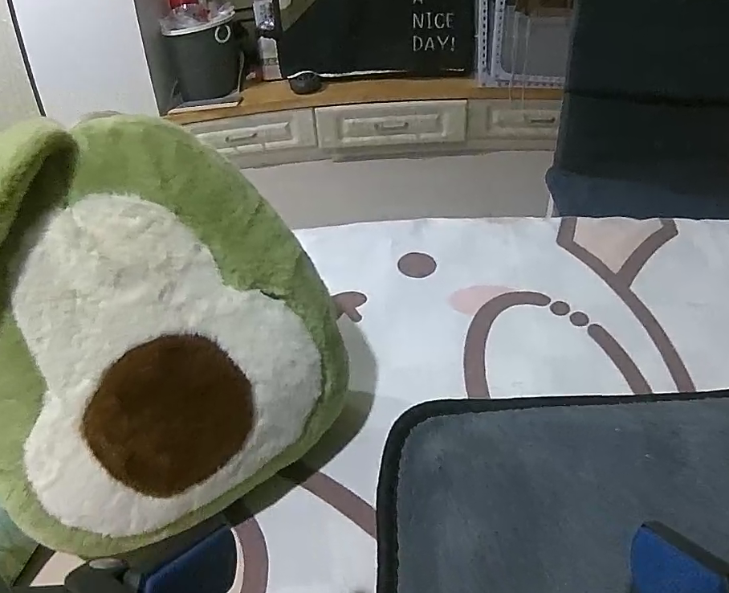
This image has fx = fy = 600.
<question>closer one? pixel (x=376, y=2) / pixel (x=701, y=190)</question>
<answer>pixel (x=701, y=190)</answer>
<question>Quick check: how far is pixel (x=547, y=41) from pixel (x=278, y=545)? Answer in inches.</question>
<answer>around 71.3 in</answer>
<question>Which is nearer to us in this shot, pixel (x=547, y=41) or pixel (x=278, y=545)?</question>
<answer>pixel (x=278, y=545)</answer>
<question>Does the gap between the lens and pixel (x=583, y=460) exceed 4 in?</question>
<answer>yep</answer>
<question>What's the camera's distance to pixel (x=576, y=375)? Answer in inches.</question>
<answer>around 12.2 in</answer>
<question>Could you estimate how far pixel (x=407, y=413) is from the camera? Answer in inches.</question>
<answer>around 11.3 in</answer>
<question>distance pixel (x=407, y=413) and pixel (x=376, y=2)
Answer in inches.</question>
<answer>around 68.7 in</answer>
